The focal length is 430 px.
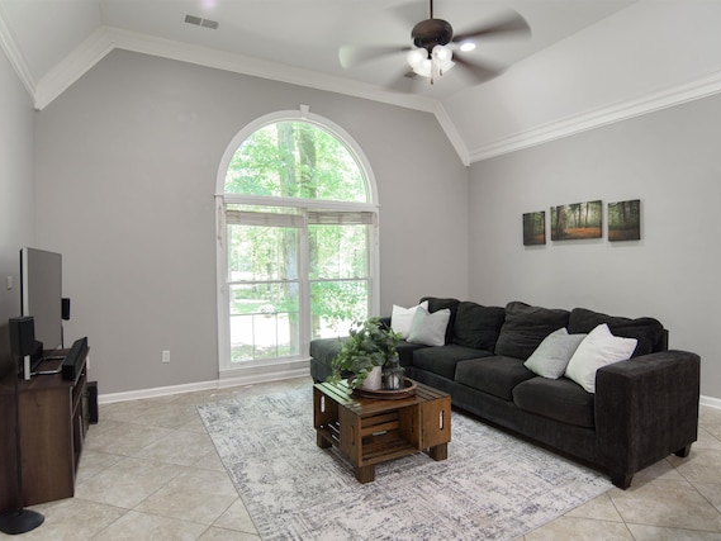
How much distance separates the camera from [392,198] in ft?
18.4

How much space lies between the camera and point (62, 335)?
11.6 feet

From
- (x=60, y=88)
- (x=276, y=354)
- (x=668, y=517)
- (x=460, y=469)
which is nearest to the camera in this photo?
(x=668, y=517)

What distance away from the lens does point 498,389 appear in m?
3.18

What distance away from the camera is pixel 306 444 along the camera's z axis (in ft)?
10.2

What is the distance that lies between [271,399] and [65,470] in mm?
1912

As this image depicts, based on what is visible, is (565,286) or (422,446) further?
(565,286)

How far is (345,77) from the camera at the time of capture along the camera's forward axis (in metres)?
5.09

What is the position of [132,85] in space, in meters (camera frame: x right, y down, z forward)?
(-2.22, -1.80, 4.11)

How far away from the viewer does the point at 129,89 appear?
13.4 feet

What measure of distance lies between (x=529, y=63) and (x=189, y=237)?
405 cm

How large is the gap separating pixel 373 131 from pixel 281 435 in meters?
3.81

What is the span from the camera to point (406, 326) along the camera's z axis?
458 cm

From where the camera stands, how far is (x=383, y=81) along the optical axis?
5214 millimetres

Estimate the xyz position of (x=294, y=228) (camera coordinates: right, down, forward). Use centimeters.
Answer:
(-77, -49, 497)

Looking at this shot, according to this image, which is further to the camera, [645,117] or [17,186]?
[645,117]

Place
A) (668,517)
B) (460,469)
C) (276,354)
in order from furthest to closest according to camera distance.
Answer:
(276,354), (460,469), (668,517)

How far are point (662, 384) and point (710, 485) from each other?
0.62 meters

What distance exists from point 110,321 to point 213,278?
103cm

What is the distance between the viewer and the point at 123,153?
408 centimetres

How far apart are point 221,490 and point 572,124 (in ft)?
16.3

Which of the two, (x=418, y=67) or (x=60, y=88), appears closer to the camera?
(x=418, y=67)

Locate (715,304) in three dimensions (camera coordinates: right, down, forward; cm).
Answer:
(310, 30, 380)
